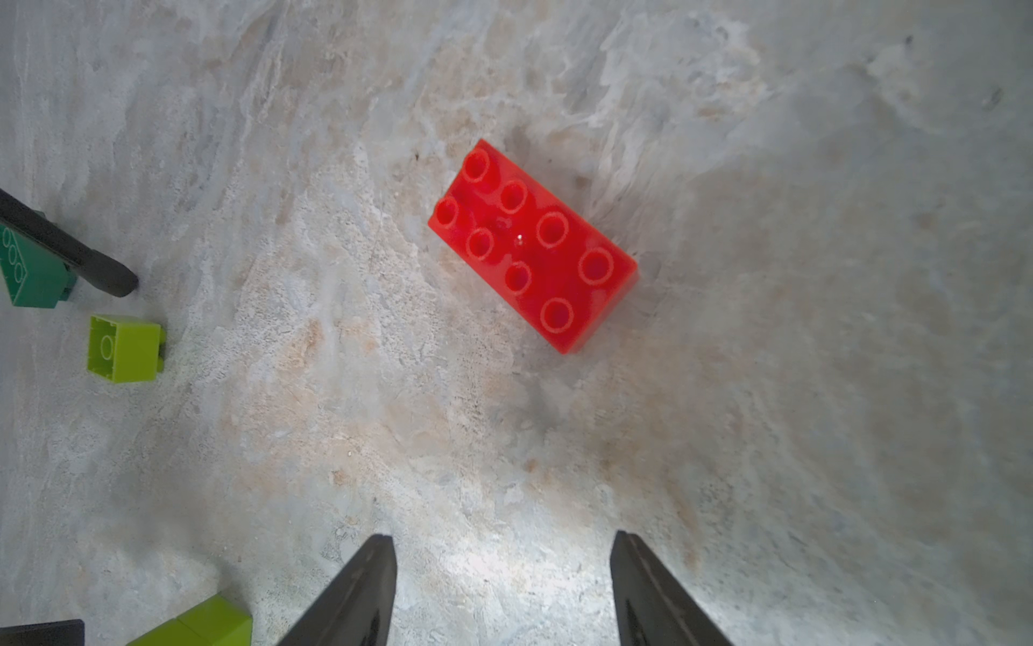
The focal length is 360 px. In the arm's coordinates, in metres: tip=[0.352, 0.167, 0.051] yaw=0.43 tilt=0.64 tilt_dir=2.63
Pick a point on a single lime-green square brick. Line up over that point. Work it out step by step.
Single lime-green square brick: at (125, 350)
Going straight down, the gripper lands at: (543, 499)
Offset right in the picture: about -0.236 m
Offset up in the picture: about 0.049 m
Picture right, in the arm's axes = (cos(yaw), sin(yaw)) = (cos(0.43), sin(0.43)) = (0.909, 0.417)
Picture up, in the arm's axes = (-sin(yaw), cos(yaw)) = (-0.417, 0.909)
Move = offset right * picture right + offset up * picture up = -0.236 * (0.909, 0.417) + 0.049 * (-0.417, 0.909) = (-0.235, -0.054) m
Goal = tip + move = (0.352, 0.167) + (-0.235, -0.054) = (0.117, 0.113) m
Distance to move = sqrt((-0.235)^2 + (-0.054)^2) = 0.241 m
Lined up before moving (within 0.02 m)? 0.241 >= 0.02, so no
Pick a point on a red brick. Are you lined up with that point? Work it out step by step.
Red brick: at (531, 247)
Going straight down, the gripper lands at: (543, 499)
Offset right in the picture: about 0.002 m
Offset up in the picture: about 0.078 m
Picture right, in the arm's axes = (cos(yaw), sin(yaw)) = (cos(0.43), sin(0.43)) = (0.909, 0.417)
Picture up, in the arm's axes = (-sin(yaw), cos(yaw)) = (-0.417, 0.909)
Move = offset right * picture right + offset up * picture up = 0.002 * (0.909, 0.417) + 0.078 * (-0.417, 0.909) = (-0.031, 0.072) m
Goal = tip + move = (0.352, 0.167) + (-0.031, 0.072) = (0.321, 0.239) m
Distance to move = sqrt((-0.031)^2 + 0.072^2) = 0.078 m
Lined up (within 0.02 m)? 0.078 >= 0.02, so no
